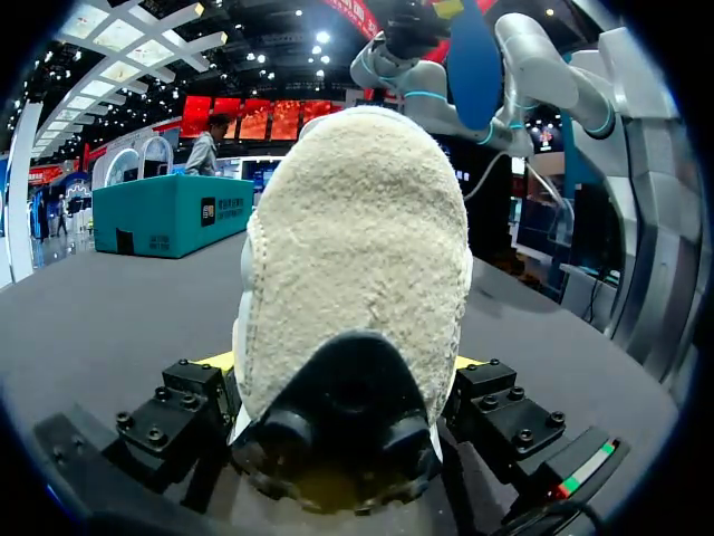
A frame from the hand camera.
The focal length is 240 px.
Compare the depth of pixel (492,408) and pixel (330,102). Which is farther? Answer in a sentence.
That would be pixel (330,102).
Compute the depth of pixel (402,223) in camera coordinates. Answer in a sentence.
That's 0.072 metres.
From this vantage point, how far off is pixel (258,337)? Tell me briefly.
Depth: 0.067 metres.
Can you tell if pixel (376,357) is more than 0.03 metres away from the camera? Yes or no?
Yes
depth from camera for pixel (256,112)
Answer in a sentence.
The depth is 5.361 metres.
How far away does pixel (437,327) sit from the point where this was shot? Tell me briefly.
Around 0.069 metres.
